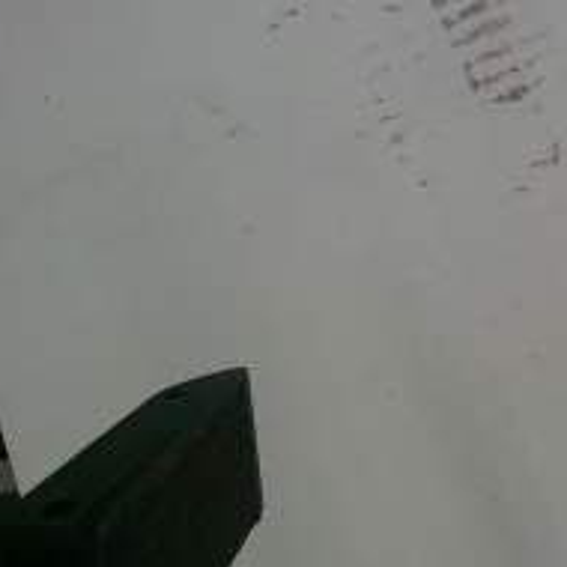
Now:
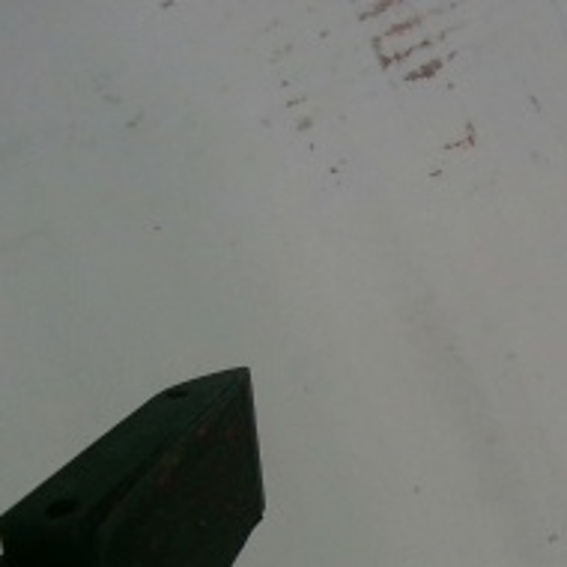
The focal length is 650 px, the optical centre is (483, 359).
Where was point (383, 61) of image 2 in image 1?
[473, 84]
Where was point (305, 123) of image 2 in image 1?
[397, 138]
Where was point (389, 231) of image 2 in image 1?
[475, 241]
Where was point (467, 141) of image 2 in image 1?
[552, 160]
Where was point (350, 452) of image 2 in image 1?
[429, 457]
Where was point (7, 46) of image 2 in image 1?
[120, 59]
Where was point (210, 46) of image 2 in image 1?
[310, 65]
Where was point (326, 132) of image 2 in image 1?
[417, 147]
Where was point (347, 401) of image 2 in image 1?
[428, 406]
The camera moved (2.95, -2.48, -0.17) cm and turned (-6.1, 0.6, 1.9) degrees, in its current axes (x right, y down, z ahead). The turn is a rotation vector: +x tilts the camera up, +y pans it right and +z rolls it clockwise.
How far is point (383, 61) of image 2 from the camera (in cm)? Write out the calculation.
In image 1: (473, 84)
Lens distortion: small
Corrected for the turn = (473, 84) rotated by (6.1, -0.6, -1.9) degrees = (455, -1)
Parallax in x = 455 - 383 = 72 px
Pixels from centre = 455 - 483 = -28 px
Depth = (focal length * move right - pixels from centre * move ahead) / parallax = (650 * 2.95 - (-28) * (-0.17)) / 72 = (1917.5 - 4.76) / 72 = 1912.74 / 72 = 26.6 cm
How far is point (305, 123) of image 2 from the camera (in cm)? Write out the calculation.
In image 1: (397, 138)
Lens distortion: small
Corrected for the turn = (397, 138) rotated by (6.1, -0.6, -1.9) degrees = (377, 60)
Parallax in x = 377 - 305 = 72 px
Pixels from centre = 377 - 483 = -106 px
Depth = (focal length * move right - pixels from centre * move ahead) / parallax = (650 * 2.95 - (-106) * (-0.17)) / 72 = (1917.5 - 18.02) / 72 = 1899.48 / 72 = 26.4 cm
